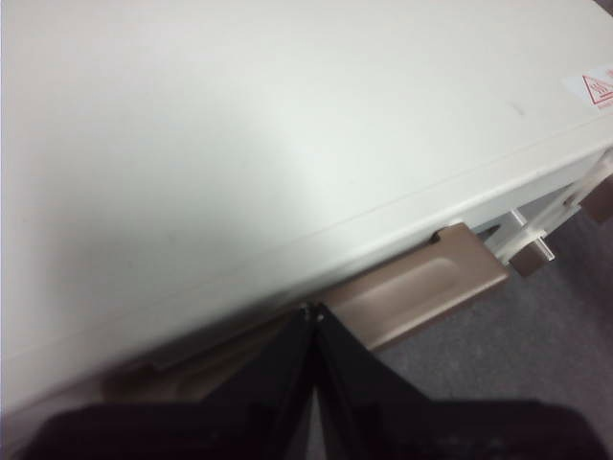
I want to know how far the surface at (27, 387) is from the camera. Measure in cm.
roughly 11.5 cm
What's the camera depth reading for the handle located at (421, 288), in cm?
roughly 15.2 cm
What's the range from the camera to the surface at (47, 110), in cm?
roughly 16.1 cm
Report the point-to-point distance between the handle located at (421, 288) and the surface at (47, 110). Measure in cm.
roughly 15.1 cm
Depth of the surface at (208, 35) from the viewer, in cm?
roughly 18.9 cm
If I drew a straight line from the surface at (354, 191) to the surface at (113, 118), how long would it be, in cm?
roughly 9.4 cm
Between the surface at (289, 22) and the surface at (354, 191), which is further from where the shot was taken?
the surface at (289, 22)
